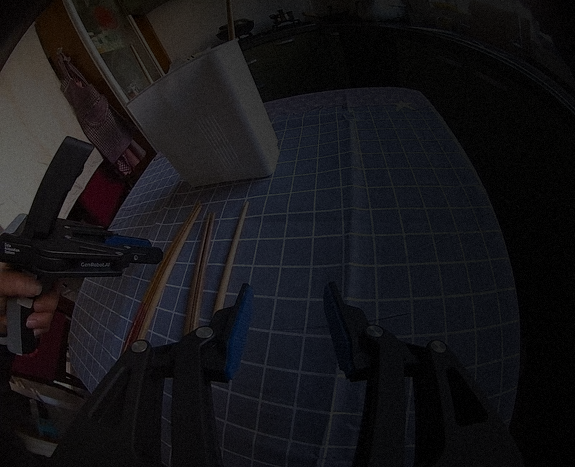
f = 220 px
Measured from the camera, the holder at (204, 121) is 19 centimeters away.
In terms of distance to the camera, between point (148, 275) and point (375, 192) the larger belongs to point (148, 275).
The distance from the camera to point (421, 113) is 25 centimeters.
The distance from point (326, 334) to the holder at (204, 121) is 22 centimeters.
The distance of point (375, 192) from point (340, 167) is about 5 centimeters.
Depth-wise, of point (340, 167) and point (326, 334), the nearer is point (326, 334).
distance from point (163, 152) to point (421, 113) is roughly 37 centimeters
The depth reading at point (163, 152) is 24 centimeters.
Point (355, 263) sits 16 centimeters from the camera.
